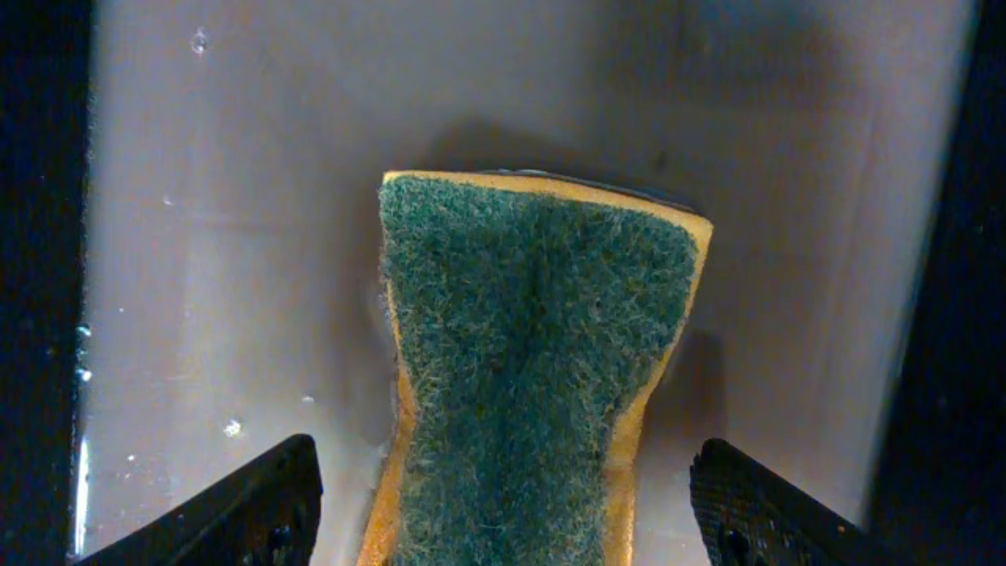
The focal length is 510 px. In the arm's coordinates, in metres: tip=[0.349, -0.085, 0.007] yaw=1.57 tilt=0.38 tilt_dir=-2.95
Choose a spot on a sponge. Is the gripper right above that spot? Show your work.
Sponge: pixel (535, 346)
Going straight down, the gripper lands at: (502, 465)
Gap right in the image ≈ 0.006 m
Gap up in the image ≈ 0.025 m
Image right, in the arm's axes = (cos(yaw), sin(yaw)) = (cos(1.57), sin(1.57)) = (0.001, 1.000)
Image up, in the arm's axes = (-sin(yaw), cos(yaw)) = (-1.000, 0.001)
Move = gap right × image right + gap up × image up = 0.006 × (0.001, 1.000) + 0.025 × (-1.000, 0.001) = (-0.025, 0.006) m
New position = tip + move = (0.349, -0.085) + (-0.025, 0.006) = (0.324, -0.079) m
Length of the move = √((-0.025)² + 0.006²) = 0.026 m
Lined up (within 0.02 m)? 0.026 ≥ 0.02, so no
